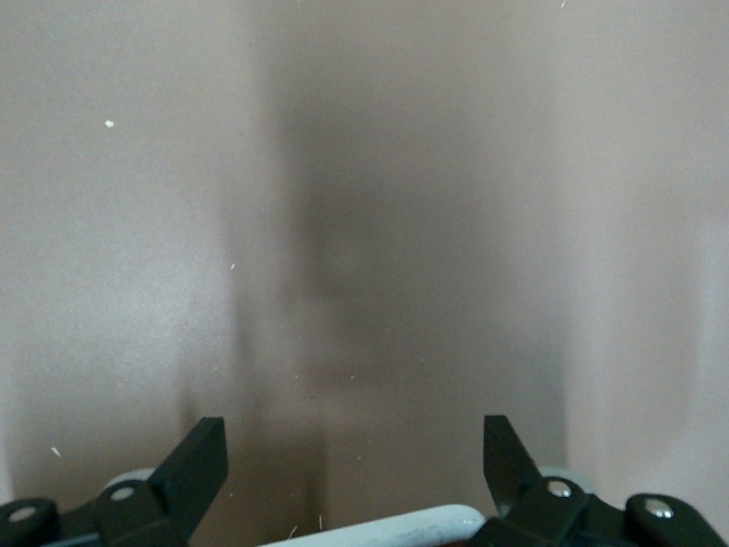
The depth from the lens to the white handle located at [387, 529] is 157 millimeters.
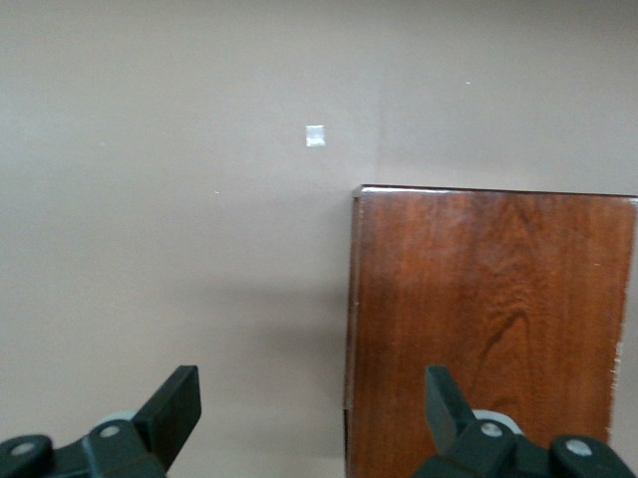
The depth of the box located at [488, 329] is 371 millimeters.
